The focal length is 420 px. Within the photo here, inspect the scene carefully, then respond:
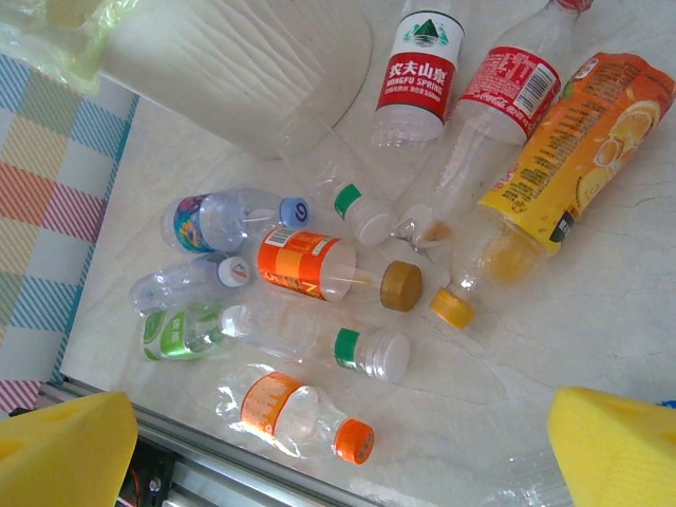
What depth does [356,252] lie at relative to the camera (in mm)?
381

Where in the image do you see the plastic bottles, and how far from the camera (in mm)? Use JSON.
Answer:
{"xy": [301, 265], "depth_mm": 363}

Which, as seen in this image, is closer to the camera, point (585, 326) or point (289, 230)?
point (585, 326)

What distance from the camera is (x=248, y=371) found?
407 millimetres

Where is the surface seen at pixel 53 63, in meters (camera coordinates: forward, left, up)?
(0.326, 0.222, 0.152)

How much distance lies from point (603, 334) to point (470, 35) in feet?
0.972

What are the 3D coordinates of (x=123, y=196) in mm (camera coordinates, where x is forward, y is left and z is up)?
(735, 374, 103)

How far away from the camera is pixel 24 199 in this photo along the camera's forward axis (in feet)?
2.324

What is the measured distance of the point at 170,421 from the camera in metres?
0.499

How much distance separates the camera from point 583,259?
29.1 centimetres

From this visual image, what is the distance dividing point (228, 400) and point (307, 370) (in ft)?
0.257

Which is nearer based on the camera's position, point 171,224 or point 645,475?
point 645,475

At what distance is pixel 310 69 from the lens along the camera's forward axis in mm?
406

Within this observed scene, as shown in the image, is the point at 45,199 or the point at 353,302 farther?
the point at 45,199

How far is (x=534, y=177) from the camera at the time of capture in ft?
0.872

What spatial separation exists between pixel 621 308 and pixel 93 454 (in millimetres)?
303

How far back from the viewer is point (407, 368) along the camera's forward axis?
1.128ft

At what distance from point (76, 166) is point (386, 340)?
2.416 feet
